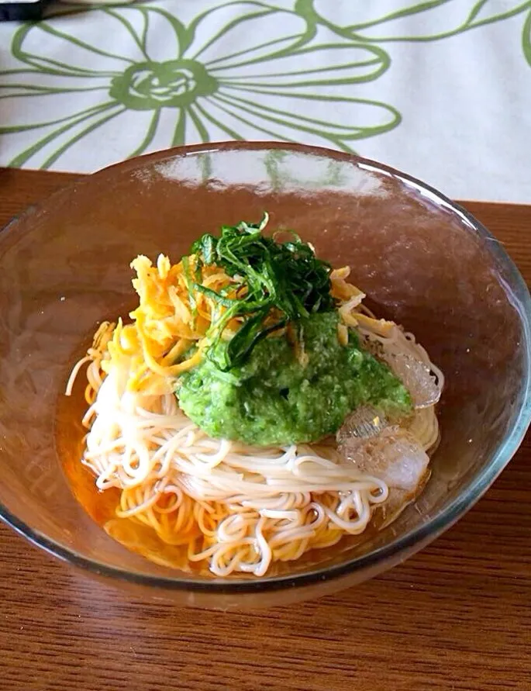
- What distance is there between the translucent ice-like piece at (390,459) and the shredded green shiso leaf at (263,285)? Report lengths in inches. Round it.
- Somewhere around 3 inches.
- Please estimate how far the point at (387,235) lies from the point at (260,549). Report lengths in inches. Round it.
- It's about 6 inches.
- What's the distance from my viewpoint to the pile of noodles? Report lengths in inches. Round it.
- That's 19 inches.
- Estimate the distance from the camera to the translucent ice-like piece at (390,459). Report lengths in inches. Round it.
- 19 inches.
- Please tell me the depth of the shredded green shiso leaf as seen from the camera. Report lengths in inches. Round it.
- The camera is 18 inches from the shredded green shiso leaf.
